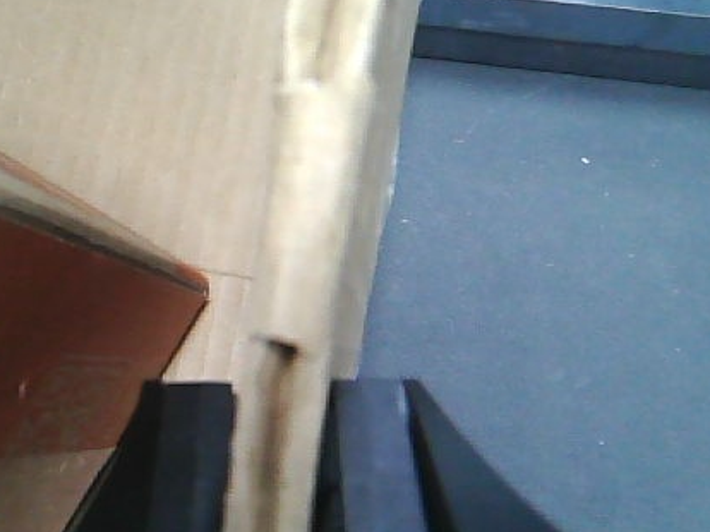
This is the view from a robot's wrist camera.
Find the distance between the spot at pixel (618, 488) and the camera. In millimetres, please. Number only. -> 543
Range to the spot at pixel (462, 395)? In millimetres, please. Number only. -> 579
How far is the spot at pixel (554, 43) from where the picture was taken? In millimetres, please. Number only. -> 661
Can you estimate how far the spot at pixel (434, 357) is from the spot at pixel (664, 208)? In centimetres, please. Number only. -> 21.1
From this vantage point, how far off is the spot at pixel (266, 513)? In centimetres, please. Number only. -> 9.5
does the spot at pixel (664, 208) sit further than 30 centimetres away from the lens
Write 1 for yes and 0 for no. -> 1
